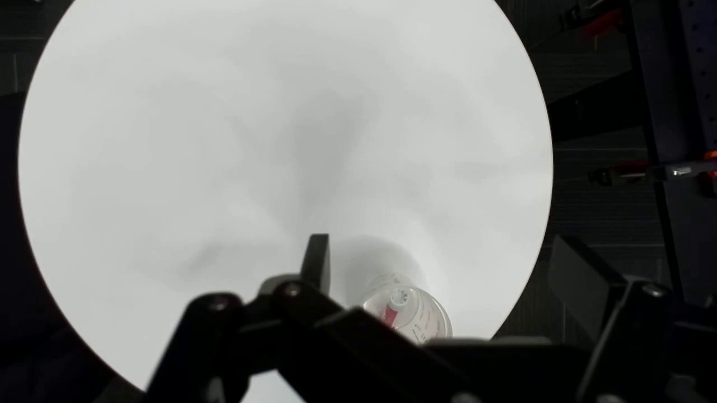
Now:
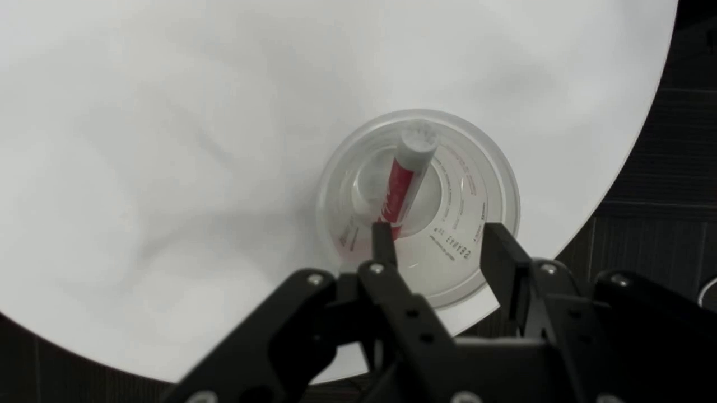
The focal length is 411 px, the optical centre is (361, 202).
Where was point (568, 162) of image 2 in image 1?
[494, 275]
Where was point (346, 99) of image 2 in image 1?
[355, 246]
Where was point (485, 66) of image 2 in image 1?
[438, 221]
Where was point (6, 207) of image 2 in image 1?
[147, 325]
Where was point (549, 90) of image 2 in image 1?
[479, 233]
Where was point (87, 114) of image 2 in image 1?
[197, 265]
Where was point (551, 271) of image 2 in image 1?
on the gripper
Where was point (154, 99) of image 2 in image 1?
[238, 253]
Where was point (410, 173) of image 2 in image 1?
[394, 312]
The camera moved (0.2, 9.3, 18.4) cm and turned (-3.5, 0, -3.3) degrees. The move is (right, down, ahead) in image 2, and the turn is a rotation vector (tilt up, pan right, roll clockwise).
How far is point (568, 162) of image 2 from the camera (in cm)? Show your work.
Same point in image 1: (494, 275)
Lens distortion: small
With the camera's turn undone = (494, 275) rotated by (3.5, 0, 3.3) degrees = (489, 257)
Shift in y = 257 - 162 = 95 px
Pixels from centre = 257 - 202 = 55 px
Depth = (focal length * move down - pixels from centre * move ahead) / shift = (411 * 9.3 - 55 * 18.4) / 95 = (3822.3 - 1012) / 95 = 2810.3 / 95 = 29.6 cm
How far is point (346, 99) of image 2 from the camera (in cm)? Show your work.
Same point in image 1: (355, 246)
Lens distortion: small
With the camera's turn undone = (355, 246) rotated by (3.5, 0, 3.3) degrees = (353, 220)
Shift in y = 220 - 99 = 121 px
Pixels from centre = 220 - 202 = 18 px
Depth = (focal length * move down - pixels from centre * move ahead) / shift = (411 * 9.3 - 18 * 18.4) / 121 = (3822.3 - 331.2) / 121 = 3491.1 / 121 = 28.9 cm
